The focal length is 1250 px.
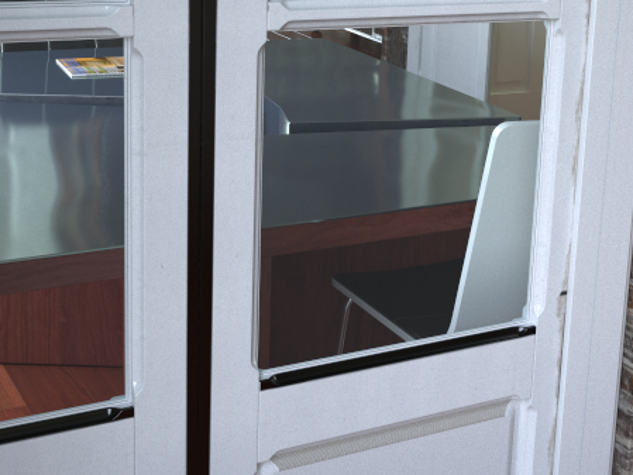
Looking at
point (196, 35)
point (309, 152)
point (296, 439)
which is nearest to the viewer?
point (196, 35)

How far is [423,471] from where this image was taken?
5.53 ft

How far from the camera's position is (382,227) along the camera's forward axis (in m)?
1.54

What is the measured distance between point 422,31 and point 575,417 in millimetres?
615

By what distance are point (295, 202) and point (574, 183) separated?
1.31 feet

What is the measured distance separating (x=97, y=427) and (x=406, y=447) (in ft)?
1.39

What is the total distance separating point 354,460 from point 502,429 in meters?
0.23

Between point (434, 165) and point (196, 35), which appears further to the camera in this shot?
point (434, 165)

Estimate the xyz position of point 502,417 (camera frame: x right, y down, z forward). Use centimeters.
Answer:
(25, 25, 172)

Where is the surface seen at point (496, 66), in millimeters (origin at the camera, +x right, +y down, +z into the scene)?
(225, -213, 1544)

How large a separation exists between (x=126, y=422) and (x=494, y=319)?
50cm

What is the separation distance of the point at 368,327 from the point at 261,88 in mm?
352

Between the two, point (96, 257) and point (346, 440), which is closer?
point (96, 257)

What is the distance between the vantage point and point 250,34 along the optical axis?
137cm

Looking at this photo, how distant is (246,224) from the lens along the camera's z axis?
144 centimetres

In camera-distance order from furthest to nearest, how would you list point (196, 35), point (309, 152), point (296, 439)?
point (296, 439), point (309, 152), point (196, 35)

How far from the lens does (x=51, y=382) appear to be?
4.66 feet

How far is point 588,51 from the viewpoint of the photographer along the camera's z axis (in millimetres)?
1576

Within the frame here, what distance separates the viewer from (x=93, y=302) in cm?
141

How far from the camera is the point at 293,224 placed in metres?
1.49

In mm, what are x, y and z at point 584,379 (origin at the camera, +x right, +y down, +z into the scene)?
(373, 199, 1736)

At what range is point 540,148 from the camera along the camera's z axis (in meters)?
1.61

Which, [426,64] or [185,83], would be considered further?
[426,64]
